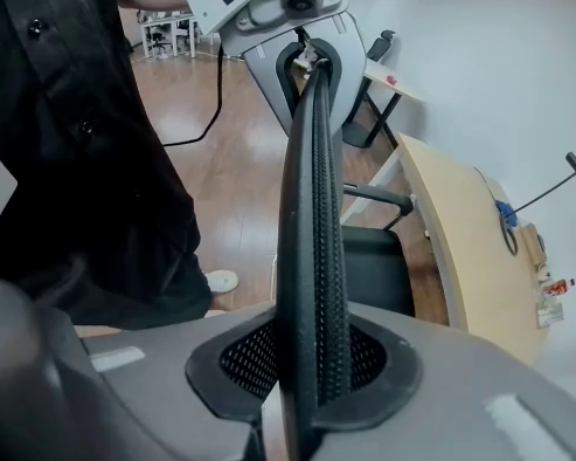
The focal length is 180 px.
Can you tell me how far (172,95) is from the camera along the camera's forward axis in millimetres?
1568

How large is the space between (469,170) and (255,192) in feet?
4.313

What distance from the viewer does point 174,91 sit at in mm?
1606

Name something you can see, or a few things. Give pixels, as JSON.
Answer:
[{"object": "backrest", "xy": [314, 224]}]

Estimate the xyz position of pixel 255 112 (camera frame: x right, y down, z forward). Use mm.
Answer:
(-371, -1222, 1614)

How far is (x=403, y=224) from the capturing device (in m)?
1.363

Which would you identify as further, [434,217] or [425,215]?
[425,215]

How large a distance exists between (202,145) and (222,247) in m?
0.908

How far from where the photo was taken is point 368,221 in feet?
4.301

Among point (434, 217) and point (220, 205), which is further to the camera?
point (220, 205)

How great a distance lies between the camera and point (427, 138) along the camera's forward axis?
1324 mm

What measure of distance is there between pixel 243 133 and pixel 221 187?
0.630 m

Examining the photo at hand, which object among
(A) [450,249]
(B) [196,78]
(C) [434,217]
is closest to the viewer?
(A) [450,249]

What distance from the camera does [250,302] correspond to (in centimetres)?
93.6

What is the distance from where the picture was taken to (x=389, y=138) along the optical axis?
1877mm

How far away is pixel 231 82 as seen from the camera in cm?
184.9

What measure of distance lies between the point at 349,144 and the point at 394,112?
964 millimetres

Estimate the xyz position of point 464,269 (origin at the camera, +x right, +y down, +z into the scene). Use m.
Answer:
(0.454, 0.116, 0.327)
